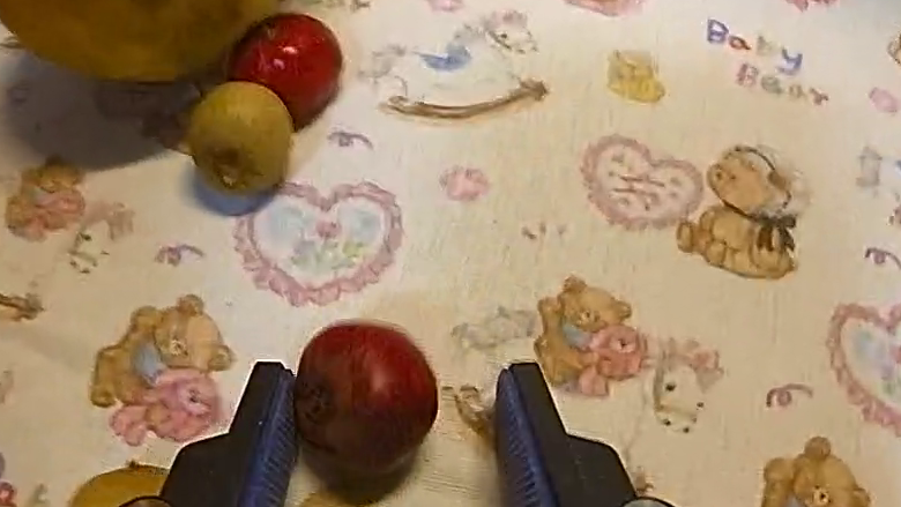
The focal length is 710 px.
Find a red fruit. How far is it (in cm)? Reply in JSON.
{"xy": [367, 393], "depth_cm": 10.7}
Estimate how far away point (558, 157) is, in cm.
16.2
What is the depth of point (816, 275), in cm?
14.0
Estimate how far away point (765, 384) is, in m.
0.127
